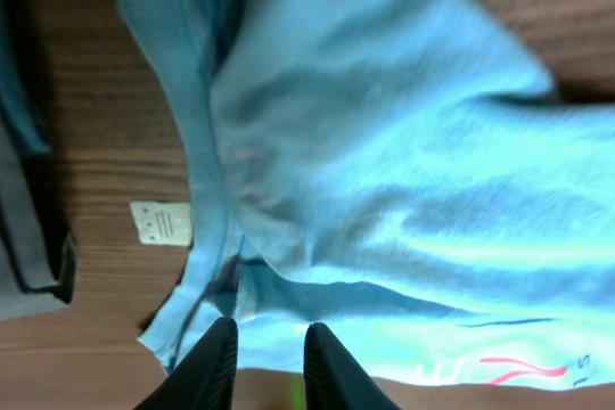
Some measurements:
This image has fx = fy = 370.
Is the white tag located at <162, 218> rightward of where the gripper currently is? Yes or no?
no
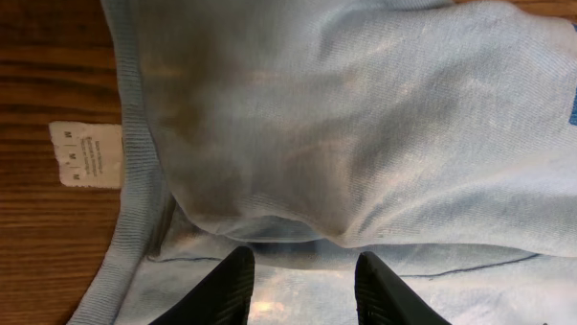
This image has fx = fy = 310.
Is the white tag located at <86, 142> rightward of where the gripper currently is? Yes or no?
no
